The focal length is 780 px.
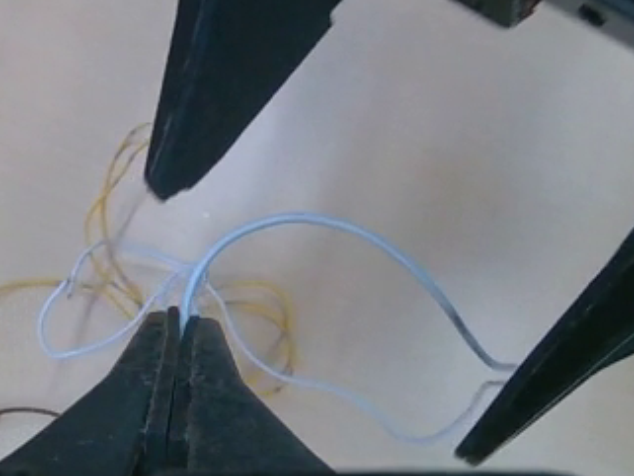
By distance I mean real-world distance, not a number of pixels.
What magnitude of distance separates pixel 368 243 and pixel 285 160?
5.3cm

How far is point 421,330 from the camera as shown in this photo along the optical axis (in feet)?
1.132

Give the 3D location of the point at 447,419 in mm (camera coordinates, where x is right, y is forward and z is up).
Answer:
(55, 338, -78)

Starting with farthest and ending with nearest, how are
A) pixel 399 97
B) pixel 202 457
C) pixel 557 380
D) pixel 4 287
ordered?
pixel 399 97
pixel 4 287
pixel 557 380
pixel 202 457

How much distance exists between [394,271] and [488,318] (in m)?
0.046

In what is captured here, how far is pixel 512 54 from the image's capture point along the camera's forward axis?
1.247ft

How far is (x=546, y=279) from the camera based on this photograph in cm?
35.9

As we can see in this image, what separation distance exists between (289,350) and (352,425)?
0.041 m

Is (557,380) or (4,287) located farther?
(4,287)

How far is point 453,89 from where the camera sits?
372 mm

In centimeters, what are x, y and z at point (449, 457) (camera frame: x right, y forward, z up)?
(5.5, 33.5, -9.3)

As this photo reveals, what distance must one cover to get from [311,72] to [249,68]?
199mm

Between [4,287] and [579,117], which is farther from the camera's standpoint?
[579,117]

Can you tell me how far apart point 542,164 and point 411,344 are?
10.4 cm

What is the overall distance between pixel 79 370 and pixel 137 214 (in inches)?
2.85

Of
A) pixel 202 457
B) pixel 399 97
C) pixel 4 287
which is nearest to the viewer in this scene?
pixel 202 457

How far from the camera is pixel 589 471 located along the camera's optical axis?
343 mm

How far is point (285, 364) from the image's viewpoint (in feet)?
1.091

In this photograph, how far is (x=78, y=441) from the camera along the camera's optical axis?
82 millimetres

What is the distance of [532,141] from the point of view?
372 mm

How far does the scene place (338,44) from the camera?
368 mm

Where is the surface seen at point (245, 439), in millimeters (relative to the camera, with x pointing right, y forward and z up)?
(-8, 85, -22)
